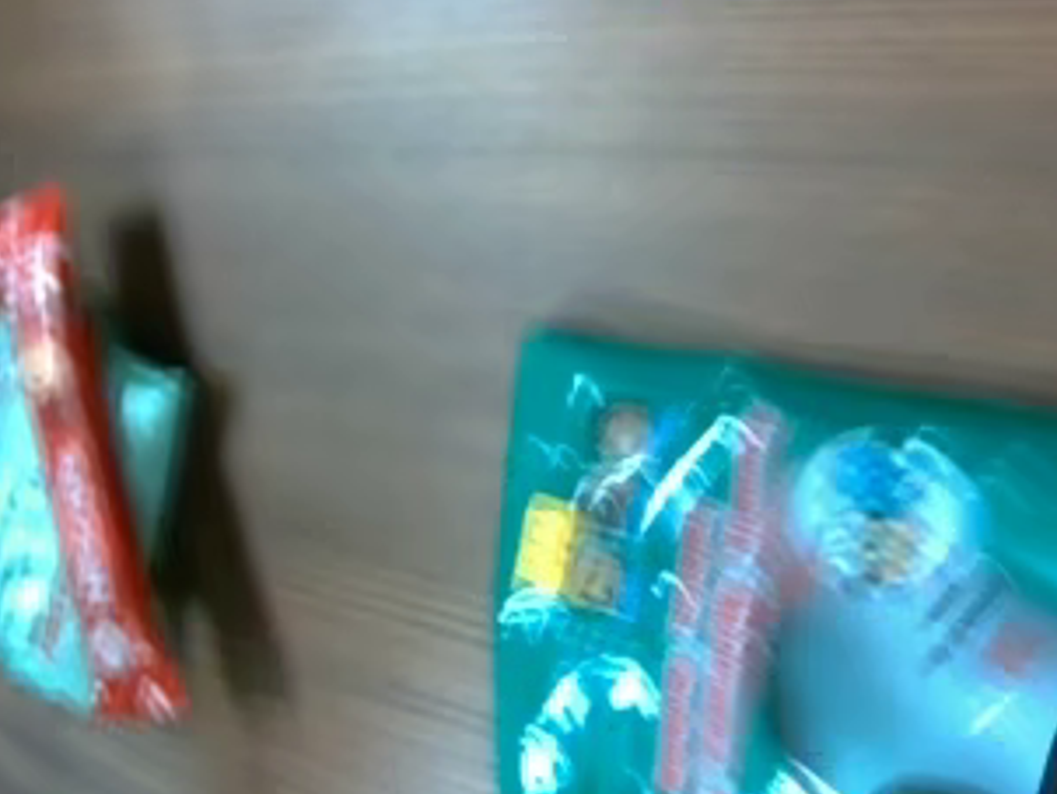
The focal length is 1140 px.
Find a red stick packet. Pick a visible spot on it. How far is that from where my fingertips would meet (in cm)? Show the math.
Where the fingertips would meet: pixel (487, 769), depth: about 9.5 cm
Red stick packet: pixel (22, 229), depth: about 33.3 cm
Forward = object depth - fingertip depth = 33.3 - 9.5 = 23.8 cm
Right of the fingertips: about -13.7 cm
Down from the fingertips: about -7.1 cm
Distance = sqrt(forward^2 + right^2 + down^2) = sqrt(23.8^2 + (-13.7)^2 + (-7.1)^2) = 28.4 cm
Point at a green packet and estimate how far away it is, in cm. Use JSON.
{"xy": [838, 578], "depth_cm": 22.9}
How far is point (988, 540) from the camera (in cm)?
21.4
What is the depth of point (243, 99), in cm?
32.1
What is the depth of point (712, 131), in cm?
24.8
